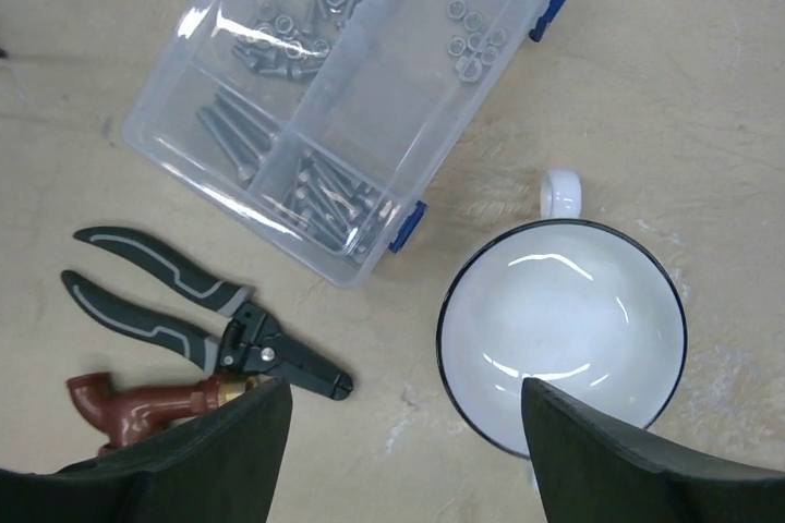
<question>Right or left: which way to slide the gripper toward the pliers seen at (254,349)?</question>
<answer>left</answer>
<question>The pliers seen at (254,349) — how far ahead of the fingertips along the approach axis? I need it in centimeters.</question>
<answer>8.1</answer>
